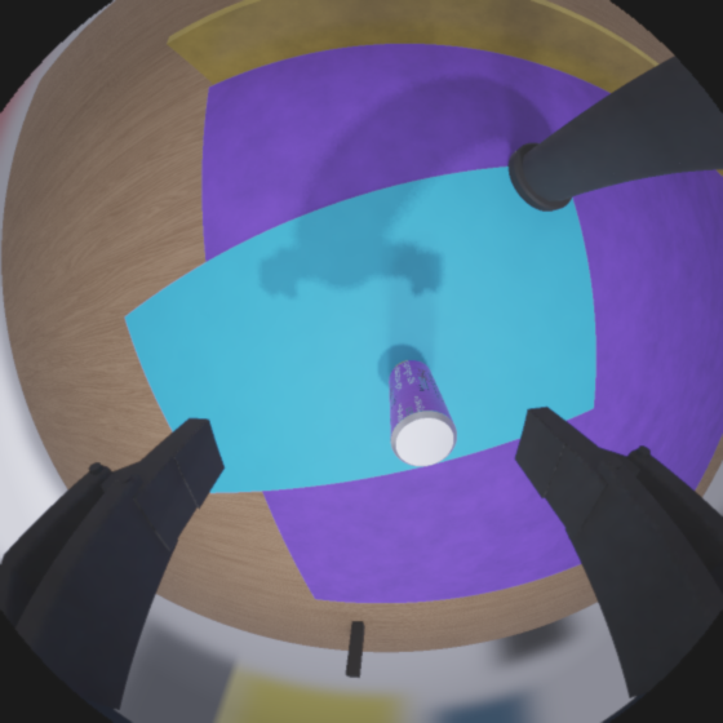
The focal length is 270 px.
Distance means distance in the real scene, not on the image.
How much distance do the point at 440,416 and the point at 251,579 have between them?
8.063 feet

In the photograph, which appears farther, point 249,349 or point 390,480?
point 390,480

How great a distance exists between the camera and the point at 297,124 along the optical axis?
0.24 meters

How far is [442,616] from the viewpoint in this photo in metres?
1.66

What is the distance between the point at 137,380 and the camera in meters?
1.09

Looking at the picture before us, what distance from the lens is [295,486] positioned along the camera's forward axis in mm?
397

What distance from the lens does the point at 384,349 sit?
1.041 ft

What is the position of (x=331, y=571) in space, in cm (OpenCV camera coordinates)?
(-6.8, 47.2, 48.4)

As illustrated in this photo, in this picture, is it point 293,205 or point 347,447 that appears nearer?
point 293,205

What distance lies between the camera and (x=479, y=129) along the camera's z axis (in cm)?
22.4

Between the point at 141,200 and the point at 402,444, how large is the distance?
1453 millimetres

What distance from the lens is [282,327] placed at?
319mm

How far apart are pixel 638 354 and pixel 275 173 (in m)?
0.60

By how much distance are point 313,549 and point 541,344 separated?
21.53 inches

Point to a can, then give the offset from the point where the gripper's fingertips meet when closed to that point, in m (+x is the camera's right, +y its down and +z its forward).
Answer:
(418,416), offset (0.040, 0.012, 0.110)

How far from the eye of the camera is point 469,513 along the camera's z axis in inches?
15.55

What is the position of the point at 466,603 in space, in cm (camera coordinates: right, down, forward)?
(89.8, 206.6, 154.7)

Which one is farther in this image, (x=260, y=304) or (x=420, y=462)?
(x=260, y=304)
